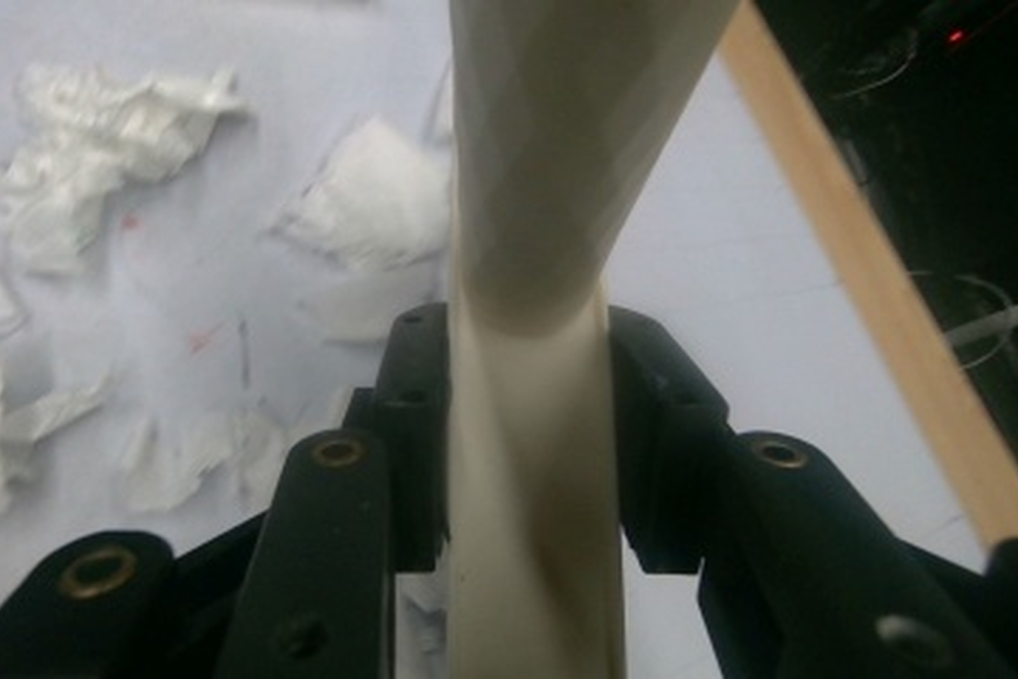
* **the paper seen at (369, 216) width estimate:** 4.8 cm
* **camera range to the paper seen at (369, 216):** 22.0 cm
